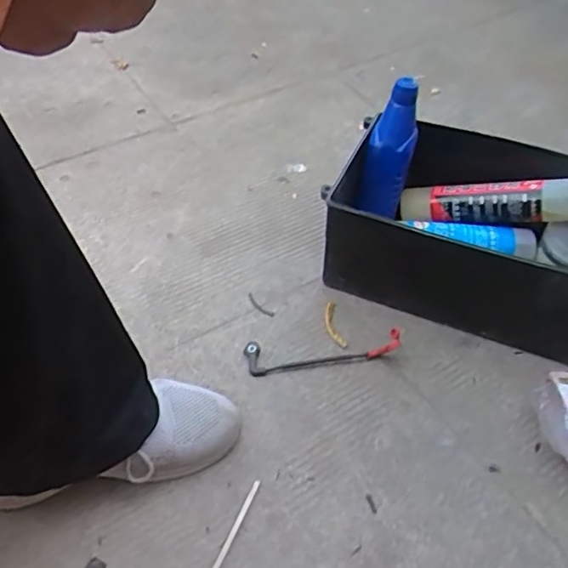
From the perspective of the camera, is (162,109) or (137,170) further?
(162,109)

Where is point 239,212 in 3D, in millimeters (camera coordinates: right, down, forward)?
(-64, -102, 805)

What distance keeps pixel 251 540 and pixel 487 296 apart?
1.150 feet

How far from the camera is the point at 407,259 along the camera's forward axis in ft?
2.027

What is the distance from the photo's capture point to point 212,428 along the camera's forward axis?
1.736 feet

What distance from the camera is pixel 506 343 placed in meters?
0.655

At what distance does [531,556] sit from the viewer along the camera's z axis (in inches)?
19.84

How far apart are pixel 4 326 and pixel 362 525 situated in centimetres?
35.4

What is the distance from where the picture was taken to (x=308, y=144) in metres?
0.905

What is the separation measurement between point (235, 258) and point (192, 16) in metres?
0.711

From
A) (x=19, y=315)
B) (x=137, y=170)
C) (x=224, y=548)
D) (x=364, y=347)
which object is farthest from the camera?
(x=137, y=170)

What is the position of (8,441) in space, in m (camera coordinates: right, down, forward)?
(-0.199, 0.114, 0.408)

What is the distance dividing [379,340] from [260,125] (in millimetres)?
459

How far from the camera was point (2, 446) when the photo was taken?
0.414 meters

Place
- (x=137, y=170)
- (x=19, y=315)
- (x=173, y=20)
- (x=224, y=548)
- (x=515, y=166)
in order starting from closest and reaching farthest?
(x=19, y=315)
(x=224, y=548)
(x=515, y=166)
(x=137, y=170)
(x=173, y=20)

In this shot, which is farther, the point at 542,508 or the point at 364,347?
the point at 364,347

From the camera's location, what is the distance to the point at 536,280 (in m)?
0.580

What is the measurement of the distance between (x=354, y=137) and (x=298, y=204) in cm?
18.9

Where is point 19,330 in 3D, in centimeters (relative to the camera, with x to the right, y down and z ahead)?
(-16.6, 2.9, 35.4)

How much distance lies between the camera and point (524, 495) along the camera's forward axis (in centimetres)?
54.0

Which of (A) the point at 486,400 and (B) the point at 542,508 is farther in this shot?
(A) the point at 486,400

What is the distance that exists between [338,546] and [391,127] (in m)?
0.460

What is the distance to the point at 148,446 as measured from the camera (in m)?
0.503
